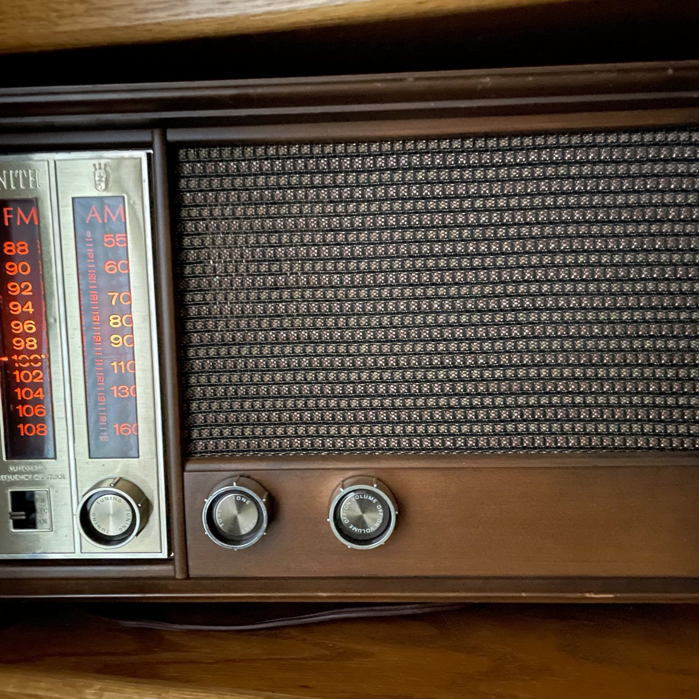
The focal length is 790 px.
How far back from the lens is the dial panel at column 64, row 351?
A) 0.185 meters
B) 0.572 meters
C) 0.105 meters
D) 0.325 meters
D
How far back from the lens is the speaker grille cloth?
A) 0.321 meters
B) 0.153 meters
A
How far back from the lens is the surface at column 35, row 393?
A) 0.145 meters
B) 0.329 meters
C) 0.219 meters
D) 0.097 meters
B
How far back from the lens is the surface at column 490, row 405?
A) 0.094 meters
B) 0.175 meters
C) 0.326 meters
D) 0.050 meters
C
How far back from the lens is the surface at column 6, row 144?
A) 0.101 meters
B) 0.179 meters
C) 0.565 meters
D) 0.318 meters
D
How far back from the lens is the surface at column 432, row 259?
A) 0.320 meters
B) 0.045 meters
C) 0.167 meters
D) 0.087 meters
A
